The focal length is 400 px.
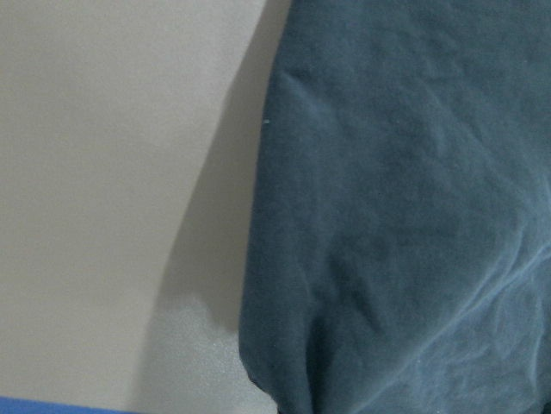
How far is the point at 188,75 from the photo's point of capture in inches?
5.55

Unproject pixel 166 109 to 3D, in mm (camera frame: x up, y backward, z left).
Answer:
(35, -141, 39)

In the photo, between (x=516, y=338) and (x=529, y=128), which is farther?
(x=516, y=338)

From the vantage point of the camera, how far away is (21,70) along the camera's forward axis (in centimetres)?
12.2

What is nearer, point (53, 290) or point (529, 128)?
point (53, 290)

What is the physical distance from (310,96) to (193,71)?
0.05 metres

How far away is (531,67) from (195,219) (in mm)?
179

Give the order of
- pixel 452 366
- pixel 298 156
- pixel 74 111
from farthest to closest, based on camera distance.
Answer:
pixel 452 366 > pixel 298 156 > pixel 74 111

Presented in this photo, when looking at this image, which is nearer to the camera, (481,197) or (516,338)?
(481,197)

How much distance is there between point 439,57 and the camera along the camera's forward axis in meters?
0.18

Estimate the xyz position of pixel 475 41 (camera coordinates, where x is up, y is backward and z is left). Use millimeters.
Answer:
(76, -182, -91)

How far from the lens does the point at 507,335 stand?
0.25m

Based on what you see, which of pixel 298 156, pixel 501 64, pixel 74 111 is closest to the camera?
pixel 74 111

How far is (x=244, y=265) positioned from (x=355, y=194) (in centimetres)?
5.8

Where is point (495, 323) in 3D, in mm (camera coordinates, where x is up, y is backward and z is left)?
(-70, -245, -134)

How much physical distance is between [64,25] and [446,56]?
15.2 cm

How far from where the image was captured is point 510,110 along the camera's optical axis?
199 mm

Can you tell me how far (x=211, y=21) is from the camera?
139 millimetres

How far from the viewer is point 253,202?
0.525 feet

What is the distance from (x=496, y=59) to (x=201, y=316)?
17.9 centimetres

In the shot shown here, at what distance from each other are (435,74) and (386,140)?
0.04 meters

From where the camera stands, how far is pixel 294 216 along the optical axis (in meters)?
0.17

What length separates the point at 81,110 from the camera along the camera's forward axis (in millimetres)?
131
